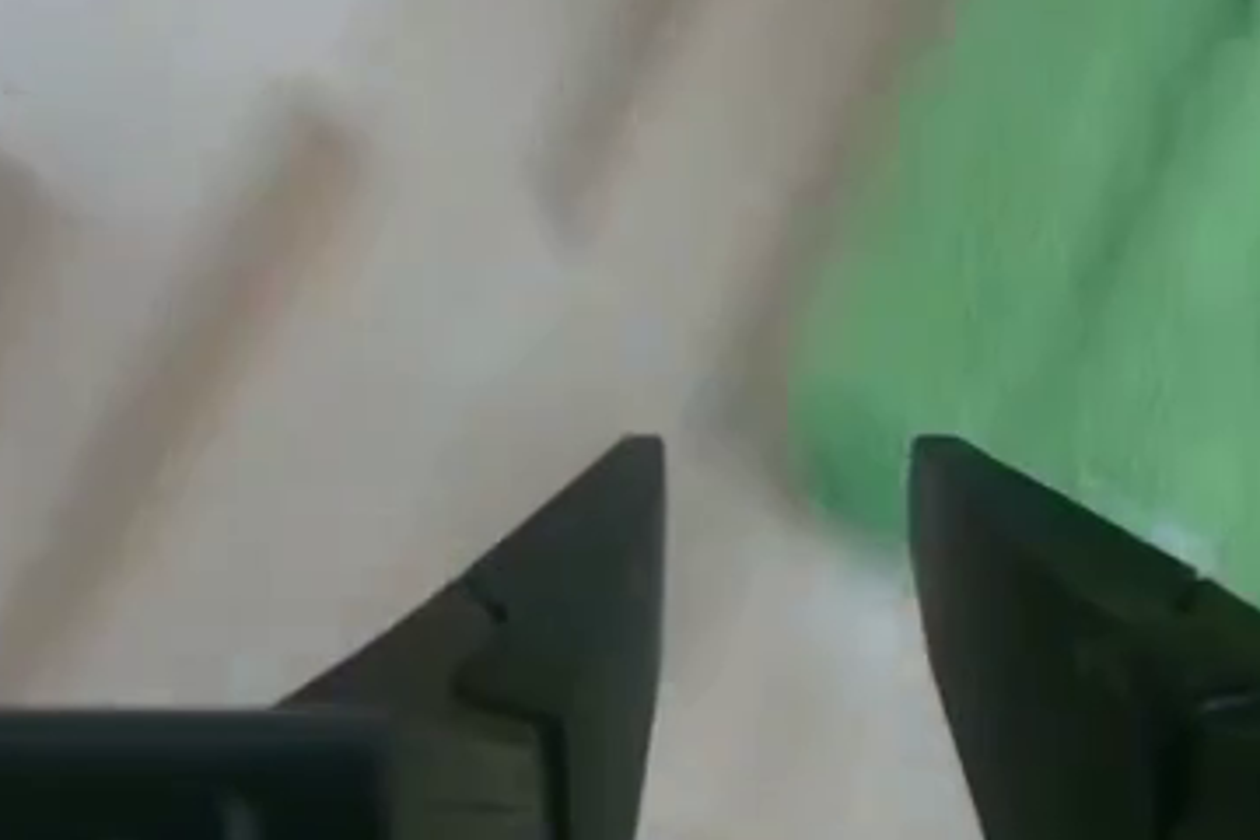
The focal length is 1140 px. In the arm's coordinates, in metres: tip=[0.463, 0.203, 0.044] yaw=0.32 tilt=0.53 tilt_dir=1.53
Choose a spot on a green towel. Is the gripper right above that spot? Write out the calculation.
Green towel: pixel (1209, 271)
Spot straight below the gripper: (663, 457)
Gap right in the image ≈ 0.094 m
Gap up in the image ≈ 0.031 m
Image right, in the arm's axes = (cos(yaw), sin(yaw)) = (cos(0.32), sin(0.32)) = (0.949, 0.315)
Image up, in the arm's axes = (-sin(yaw), cos(yaw)) = (-0.315, 0.949)
Move = gap right × image right + gap up × image up = 0.094 × (0.949, 0.315) + 0.031 × (-0.315, 0.949) = (0.079, 0.059) m
Target = tip + move = (0.463, 0.203) + (0.079, 0.059) = (0.542, 0.262) m
Distance to move = √(0.079² + 0.059²) = 0.099 m
Lined up (within 0.02 m)? 0.099 ≥ 0.02, so no
